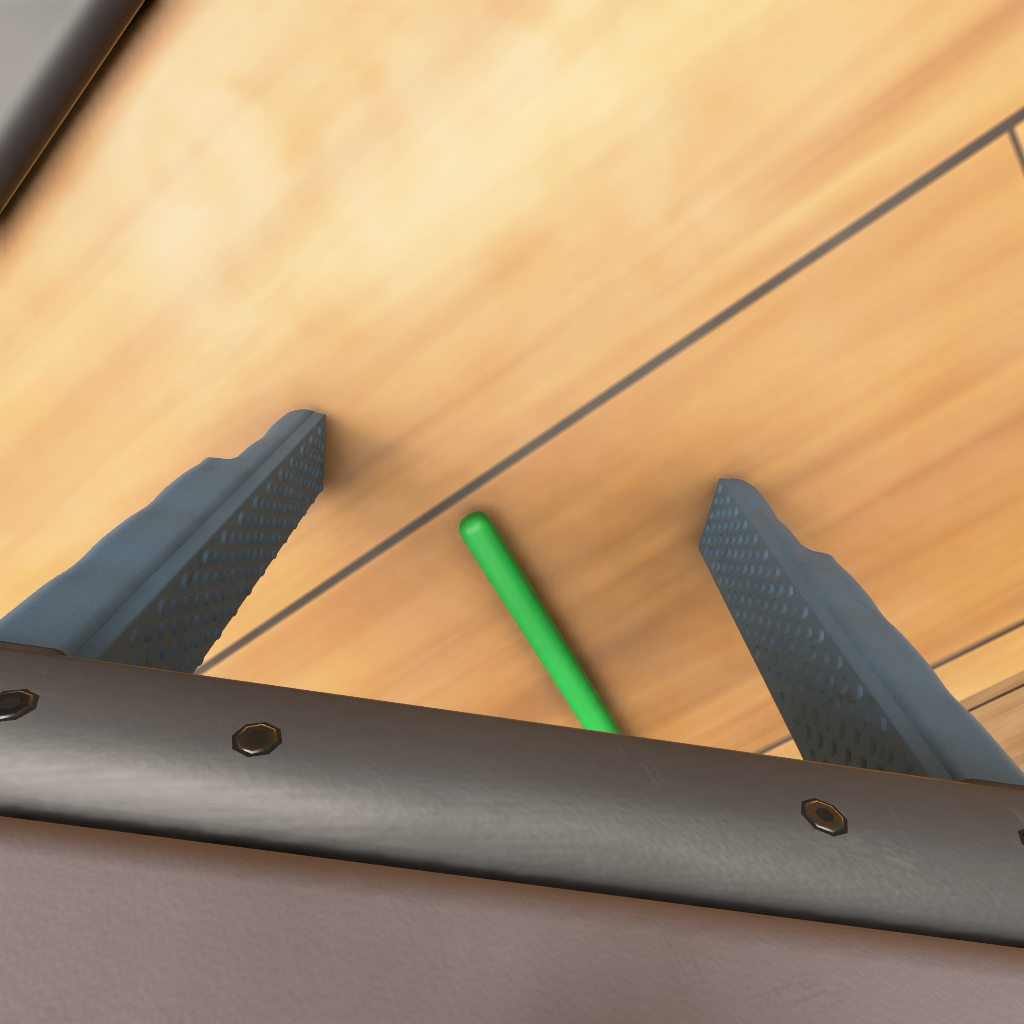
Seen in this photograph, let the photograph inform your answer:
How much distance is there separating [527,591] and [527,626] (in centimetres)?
1.2

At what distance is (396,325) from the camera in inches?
7.49

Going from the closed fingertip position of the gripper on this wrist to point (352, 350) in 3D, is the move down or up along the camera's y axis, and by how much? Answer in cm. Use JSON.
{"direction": "up", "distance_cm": 3.6}

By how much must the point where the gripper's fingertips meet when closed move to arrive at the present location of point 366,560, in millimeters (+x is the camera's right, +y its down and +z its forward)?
(-48, 24, 12)

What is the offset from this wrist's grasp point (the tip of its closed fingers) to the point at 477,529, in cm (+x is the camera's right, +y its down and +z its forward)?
(-1.2, 1.4, -0.4)

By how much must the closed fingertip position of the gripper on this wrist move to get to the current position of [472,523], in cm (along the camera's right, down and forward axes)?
(-1.4, 1.2, -0.4)

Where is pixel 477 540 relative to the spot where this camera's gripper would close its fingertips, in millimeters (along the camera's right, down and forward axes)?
(-12, 17, -3)

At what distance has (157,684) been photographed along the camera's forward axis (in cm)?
7.5

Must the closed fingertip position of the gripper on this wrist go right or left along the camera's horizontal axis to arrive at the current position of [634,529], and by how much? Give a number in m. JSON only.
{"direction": "right", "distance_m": 0.035}

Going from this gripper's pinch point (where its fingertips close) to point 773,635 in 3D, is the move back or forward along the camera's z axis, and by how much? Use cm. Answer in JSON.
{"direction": "back", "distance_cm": 5.4}

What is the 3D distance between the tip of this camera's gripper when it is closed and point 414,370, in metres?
0.04

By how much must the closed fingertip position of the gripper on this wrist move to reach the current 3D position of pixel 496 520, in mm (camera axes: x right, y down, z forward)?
(-7, 11, 5)

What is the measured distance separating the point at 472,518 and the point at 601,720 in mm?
83

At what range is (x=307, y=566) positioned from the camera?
0.22 m

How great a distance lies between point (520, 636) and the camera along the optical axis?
0.23m

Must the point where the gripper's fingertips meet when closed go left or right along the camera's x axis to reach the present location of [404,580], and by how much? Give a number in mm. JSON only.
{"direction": "left", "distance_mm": 36}

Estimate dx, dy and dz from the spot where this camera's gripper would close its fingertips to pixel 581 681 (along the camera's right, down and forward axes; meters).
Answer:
(0.020, 0.063, 0.018)

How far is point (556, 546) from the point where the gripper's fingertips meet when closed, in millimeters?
24

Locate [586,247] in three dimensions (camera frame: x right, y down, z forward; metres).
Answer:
(0.019, -0.068, 0.181)
